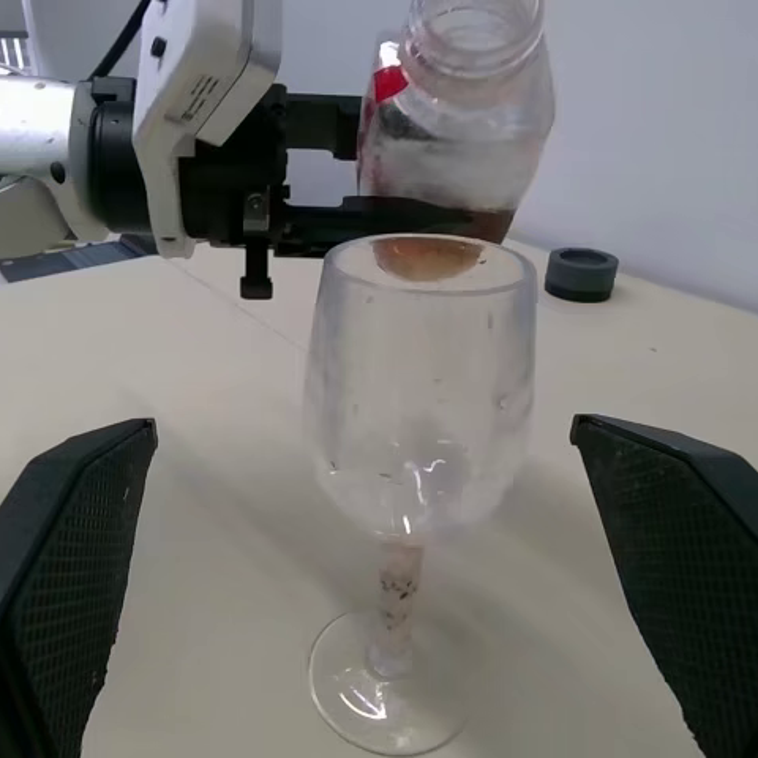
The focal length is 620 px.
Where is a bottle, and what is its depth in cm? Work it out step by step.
Location: (457, 119)
Endpoints: (370, 82), (549, 129)
Span in pixels = sqrt((549 - 370)^2 + (129 - 82)^2) = 185 px
Actual span: about 6.1 cm
Distance from the camera = focal length * actual span / span in pixels = 620 * 6.1 / 185 = 20.4 cm
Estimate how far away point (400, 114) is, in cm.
20.1
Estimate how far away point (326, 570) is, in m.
0.313
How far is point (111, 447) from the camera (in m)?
0.085
